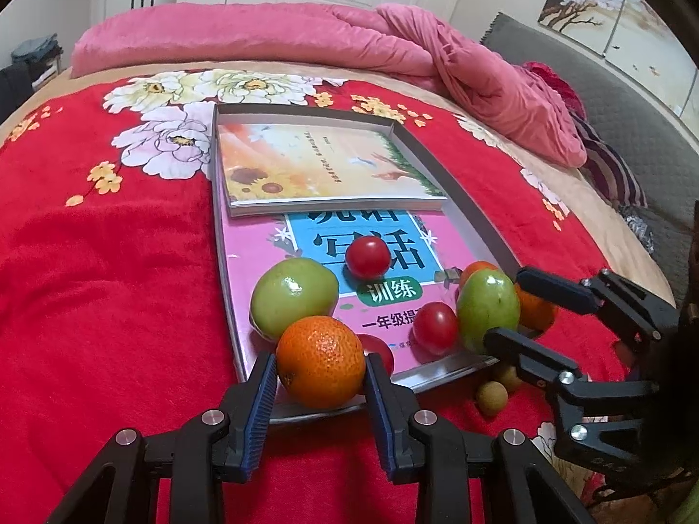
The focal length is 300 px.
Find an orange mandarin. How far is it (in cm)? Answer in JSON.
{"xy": [322, 362], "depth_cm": 10.3}
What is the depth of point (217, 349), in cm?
14.8
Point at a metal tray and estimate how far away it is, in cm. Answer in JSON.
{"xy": [483, 225], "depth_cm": 24.1}
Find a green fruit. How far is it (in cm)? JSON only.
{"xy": [294, 297], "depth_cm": 13.3}
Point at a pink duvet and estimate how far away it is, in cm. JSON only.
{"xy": [377, 37], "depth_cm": 54.4}
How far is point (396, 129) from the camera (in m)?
0.329
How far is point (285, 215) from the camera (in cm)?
21.4
